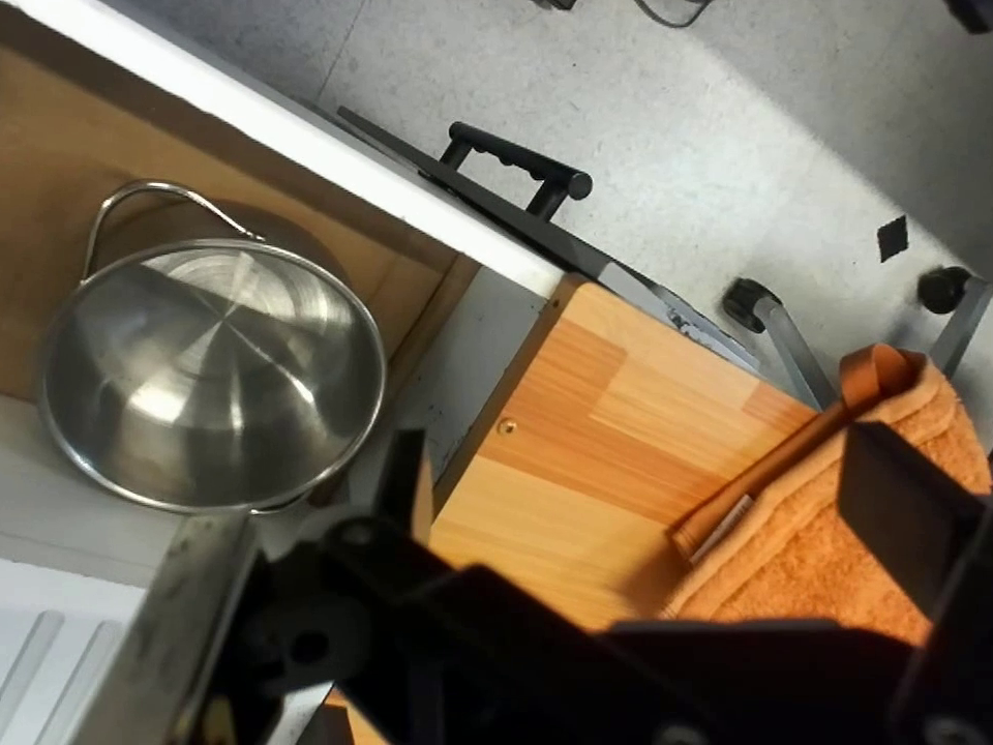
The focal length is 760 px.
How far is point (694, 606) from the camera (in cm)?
33.4
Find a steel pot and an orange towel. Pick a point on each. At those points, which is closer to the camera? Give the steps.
Steel pot: pixel (214, 358), depth ≈ 30.3 cm
Orange towel: pixel (788, 567), depth ≈ 35.5 cm
Compare the depths: 30.3 < 35.5
Closer to the camera: steel pot
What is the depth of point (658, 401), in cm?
30.6
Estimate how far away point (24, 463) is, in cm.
27.2
